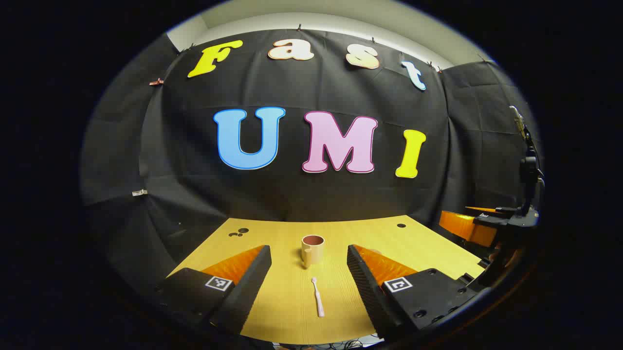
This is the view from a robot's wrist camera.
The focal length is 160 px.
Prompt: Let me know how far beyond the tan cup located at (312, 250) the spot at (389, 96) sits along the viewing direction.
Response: Approx. 17.5 centimeters.

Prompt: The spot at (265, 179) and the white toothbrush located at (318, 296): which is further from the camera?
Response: The spot at (265, 179).

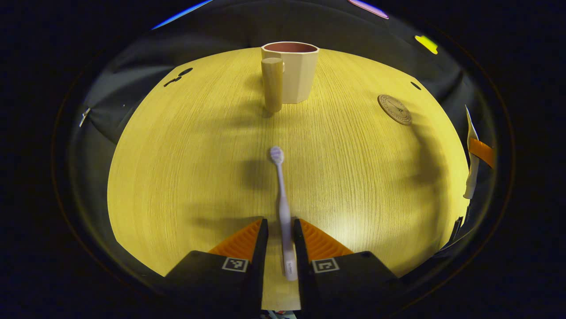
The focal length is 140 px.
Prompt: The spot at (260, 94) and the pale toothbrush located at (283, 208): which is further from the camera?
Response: The spot at (260, 94).

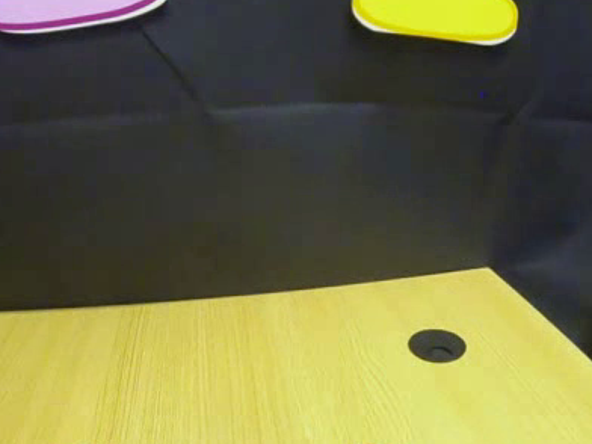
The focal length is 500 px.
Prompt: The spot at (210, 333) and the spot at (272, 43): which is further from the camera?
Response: The spot at (210, 333).

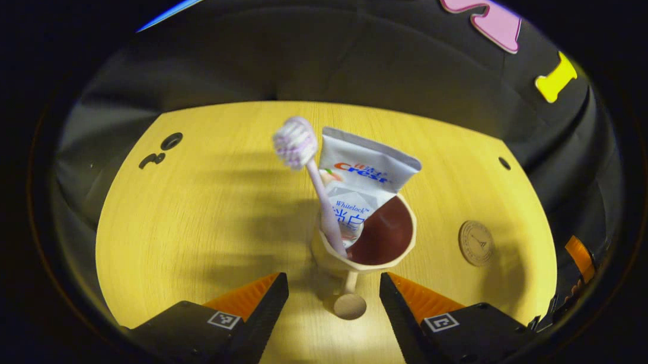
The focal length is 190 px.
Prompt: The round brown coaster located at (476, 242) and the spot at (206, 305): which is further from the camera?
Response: The round brown coaster located at (476, 242).

